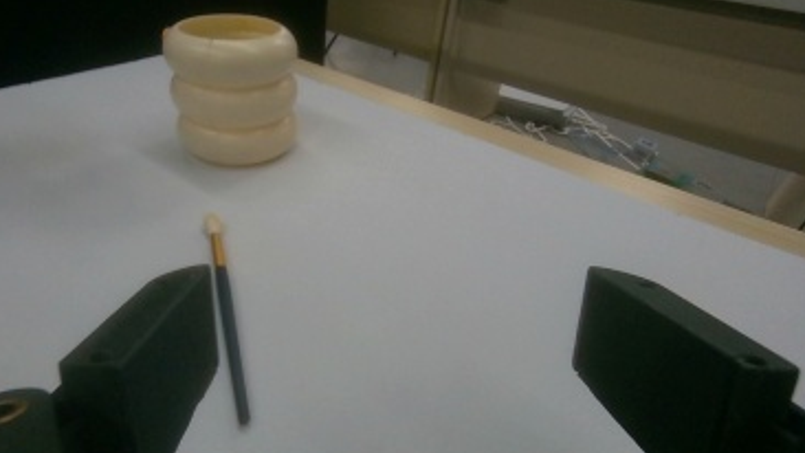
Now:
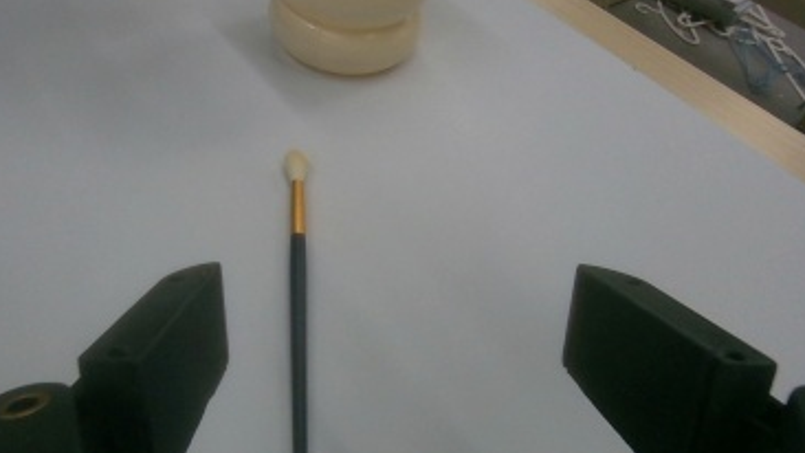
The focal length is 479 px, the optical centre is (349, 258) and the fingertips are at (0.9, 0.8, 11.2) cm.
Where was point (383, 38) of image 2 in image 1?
[270, 132]
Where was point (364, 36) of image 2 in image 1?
[254, 132]
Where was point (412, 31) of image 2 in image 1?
[291, 127]
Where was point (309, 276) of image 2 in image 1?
[234, 298]
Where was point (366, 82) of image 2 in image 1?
[262, 168]
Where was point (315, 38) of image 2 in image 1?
[215, 140]
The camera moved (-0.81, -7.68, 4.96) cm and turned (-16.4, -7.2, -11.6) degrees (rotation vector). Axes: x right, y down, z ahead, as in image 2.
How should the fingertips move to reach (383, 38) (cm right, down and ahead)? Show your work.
Same point in image 1: (270, 132)
Lens distortion: small
With the camera's turn undone = (270, 132) rotated by (16.4, 7.2, 11.6) degrees = (370, -38)
Parallax in y = -38 - 38 = -76 px
Pixels from centre = -38 - 258 = -296 px
Depth = (focal length * move down - pixels from centre * move ahead) / parallax = (479 * (-7.68) - (-296) * 4.96) / (-76) = (-3678.72 - (-1468.16)) / (-76) = -2210.56 / (-76) = 29.1 cm
Right of the camera = (x - centre x) * depth / focal length = (383 - 349) * 29.1 / 479 = 2.1 cm
Down from the camera = (y - centre y) * depth / focal length = (38 - 258) * 29.1 / 479 = -13.4 cm
From the fingertips = (right, down, depth) - fingertips = (2.1, -13.4, 29.1) - (0.9, 0.8, 11.2) = (1.2, -14.2, 17.9) cm
Between the fingers? no
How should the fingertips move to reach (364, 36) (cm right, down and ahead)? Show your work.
Same point in image 1: (254, 132)
Lens distortion: small
With the camera's turn undone = (254, 132) rotated by (16.4, 7.2, 11.6) degrees = (352, -41)
Parallax in y = -41 - 36 = -77 px
Pixels from centre = -41 - 258 = -299 px
Depth = (focal length * move down - pixels from centre * move ahead) / parallax = (479 * (-7.68) - (-299) * 4.96) / (-77) = (-3678.72 - (-1483.04)) / (-77) = -2195.68 / (-77) = 28.5 cm
Right of the camera: about 0.8 cm
Down from the camera: about -13.4 cm
From the fingertips = (right, down, depth) - fingertips = (0.8, -13.4, 28.5) - (0.9, 0.8, 11.2) = (-0.1, -14.2, 17.3) cm
Between the fingers? no
